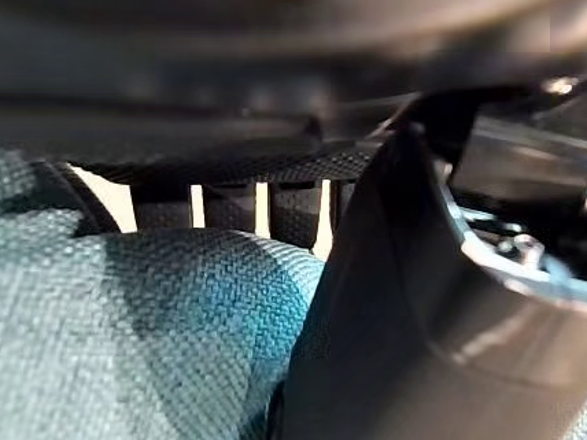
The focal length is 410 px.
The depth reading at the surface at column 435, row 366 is 6 cm.
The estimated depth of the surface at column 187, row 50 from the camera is 5 cm.
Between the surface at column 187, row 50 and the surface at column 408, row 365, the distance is 6 cm.
